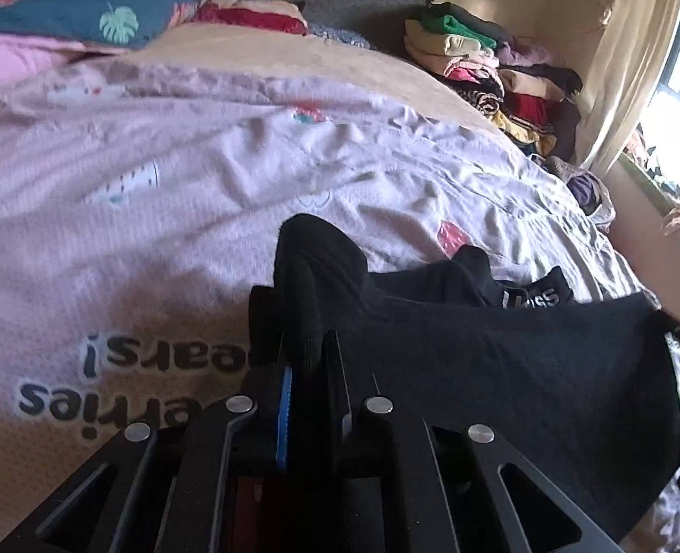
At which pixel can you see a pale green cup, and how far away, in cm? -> I'd need a view that shows the pale green cup, and this one doesn't.
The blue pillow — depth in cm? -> 37.0 centimeters
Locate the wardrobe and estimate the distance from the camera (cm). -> There isn't a wardrobe in this view.
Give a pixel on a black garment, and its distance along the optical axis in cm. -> 494,366, 17.6 centimeters
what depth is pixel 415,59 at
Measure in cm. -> 141.6 centimeters
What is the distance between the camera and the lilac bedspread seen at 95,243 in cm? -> 15.5 centimeters
